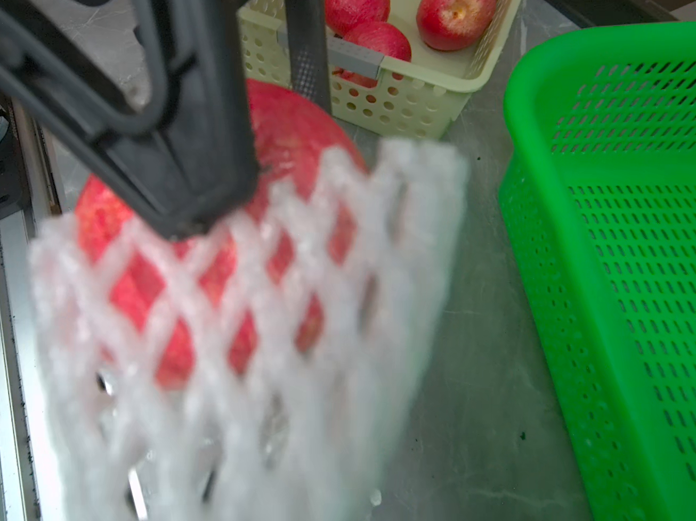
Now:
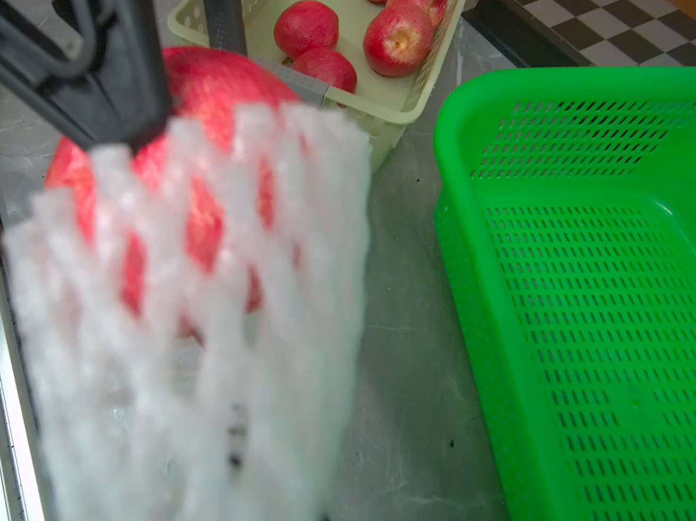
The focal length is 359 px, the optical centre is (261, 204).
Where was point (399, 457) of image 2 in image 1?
[463, 447]
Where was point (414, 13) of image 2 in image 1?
out of view
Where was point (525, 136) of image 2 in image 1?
[607, 104]
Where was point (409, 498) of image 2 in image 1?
[475, 490]
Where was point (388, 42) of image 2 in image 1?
[445, 13]
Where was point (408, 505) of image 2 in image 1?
[474, 497]
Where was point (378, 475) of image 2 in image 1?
[440, 463]
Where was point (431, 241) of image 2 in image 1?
[495, 222]
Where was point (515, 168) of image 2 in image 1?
[593, 141]
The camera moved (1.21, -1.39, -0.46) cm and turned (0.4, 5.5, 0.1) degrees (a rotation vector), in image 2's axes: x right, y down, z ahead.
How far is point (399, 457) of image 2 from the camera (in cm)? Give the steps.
Same point in image 1: (463, 447)
Lens distortion: small, but non-square pixels can throw off triangulation
Depth by eye ~ 22.6 cm
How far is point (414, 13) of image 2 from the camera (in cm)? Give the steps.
Same point in image 1: out of view, so can't triangulate
Depth by eye ~ 33.0 cm
